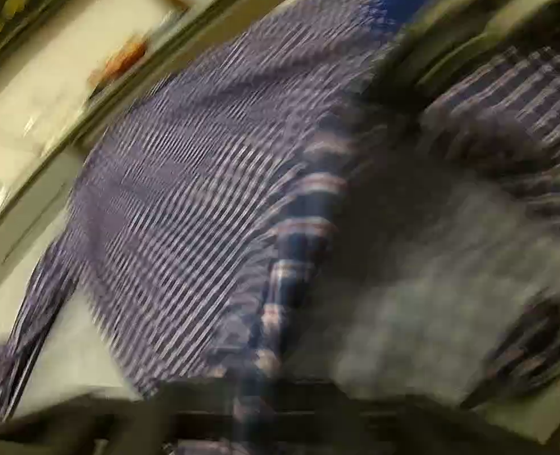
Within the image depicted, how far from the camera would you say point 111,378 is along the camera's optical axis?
266mm

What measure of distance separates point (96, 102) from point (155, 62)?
252 mm

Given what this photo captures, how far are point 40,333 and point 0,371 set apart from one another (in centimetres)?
6.0

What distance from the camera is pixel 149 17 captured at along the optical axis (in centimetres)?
160.5

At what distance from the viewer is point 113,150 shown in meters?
0.56

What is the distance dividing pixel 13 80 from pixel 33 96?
11.8 cm

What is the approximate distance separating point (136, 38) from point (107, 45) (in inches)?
5.13

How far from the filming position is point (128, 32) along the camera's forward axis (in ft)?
5.20

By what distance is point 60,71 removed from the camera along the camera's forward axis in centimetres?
150.2

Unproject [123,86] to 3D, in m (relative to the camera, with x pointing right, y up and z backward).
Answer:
(-0.548, 0.514, -1.378)

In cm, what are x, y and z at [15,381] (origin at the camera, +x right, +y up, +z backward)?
(-26.0, -14.8, -33.7)

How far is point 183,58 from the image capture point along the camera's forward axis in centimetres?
142.9

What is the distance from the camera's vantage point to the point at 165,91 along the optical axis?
597 mm

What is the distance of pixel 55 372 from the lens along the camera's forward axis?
0.32 m

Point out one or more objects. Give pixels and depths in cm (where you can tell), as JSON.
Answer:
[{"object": "checked shirt", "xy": [196, 196]}, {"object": "sideboard", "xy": [224, 19], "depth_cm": 143.3}]
